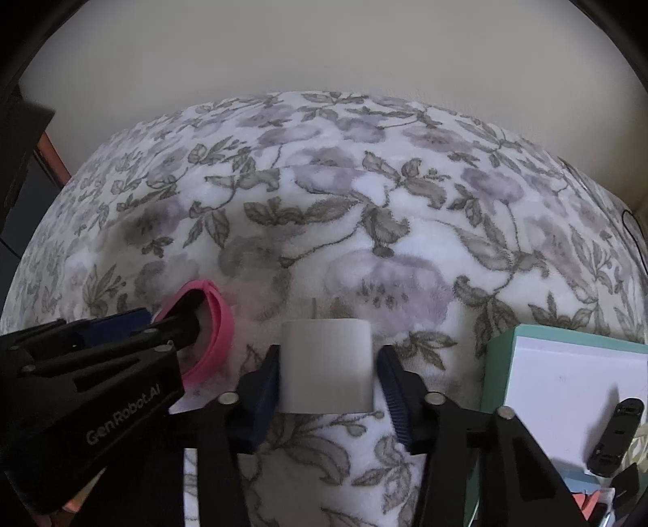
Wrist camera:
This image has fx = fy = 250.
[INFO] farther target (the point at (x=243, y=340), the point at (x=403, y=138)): the point at (x=403, y=138)
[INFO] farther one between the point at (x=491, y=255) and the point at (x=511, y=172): the point at (x=511, y=172)
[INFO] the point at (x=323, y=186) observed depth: 18 cm
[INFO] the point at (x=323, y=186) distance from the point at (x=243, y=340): 12 cm
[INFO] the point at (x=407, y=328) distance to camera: 13 cm
